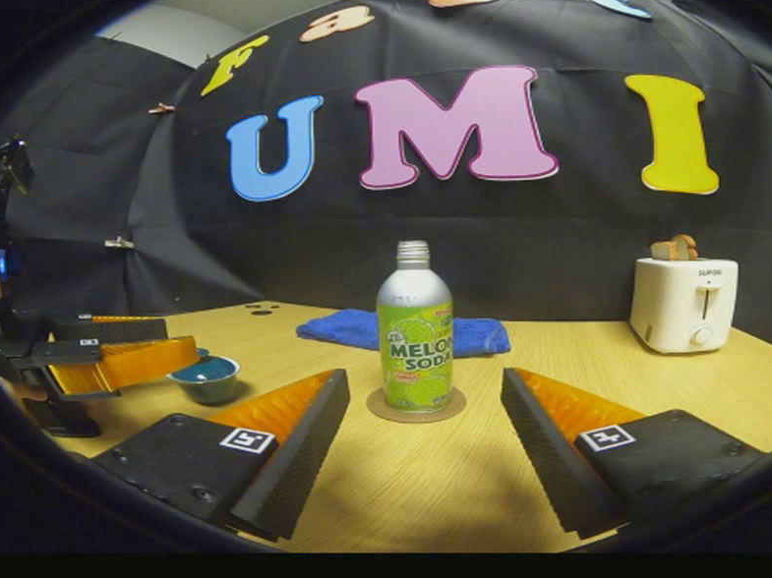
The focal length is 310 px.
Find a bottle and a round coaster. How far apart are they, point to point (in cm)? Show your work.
Bottle: pixel (415, 298), depth ≈ 25.9 cm
Round coaster: pixel (376, 403), depth ≈ 28.9 cm
Gap across the image ≈ 13.7 cm
Depth gap = 28.9 - 25.9 = 3.0 cm
Total distance = √(gap across the image² + depth gap²) = √(13.7² + 3.0²) = 14.0 cm
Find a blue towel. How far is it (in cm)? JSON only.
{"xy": [349, 327], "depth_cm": 52.3}
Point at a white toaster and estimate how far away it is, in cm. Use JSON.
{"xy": [685, 288], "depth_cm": 31.5}
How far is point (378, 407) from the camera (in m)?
0.279
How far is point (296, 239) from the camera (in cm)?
69.7
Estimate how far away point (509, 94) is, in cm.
50.0
